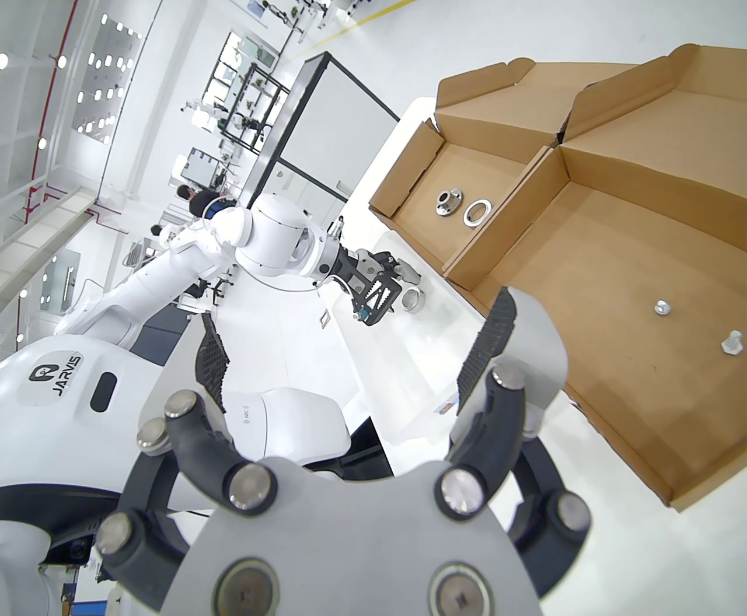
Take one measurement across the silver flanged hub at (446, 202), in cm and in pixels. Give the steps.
Actual size ≈ 5.1 cm
Edges: (436, 205), (463, 199)
Apparent size = √((463 − 436)² + (205 − 199)²) = 28 px
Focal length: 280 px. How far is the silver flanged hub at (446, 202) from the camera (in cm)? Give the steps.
Depth = focal length × actual size / apparent size = 280 × 5.1 / 28 = 51.0 cm
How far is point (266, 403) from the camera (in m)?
0.578
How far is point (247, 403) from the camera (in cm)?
55.0
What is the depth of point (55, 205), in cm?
468.4
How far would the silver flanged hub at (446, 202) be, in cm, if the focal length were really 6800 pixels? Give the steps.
Depth = focal length × actual size / apparent size = 6800 × 5.1 / 28 = 1238.6 cm
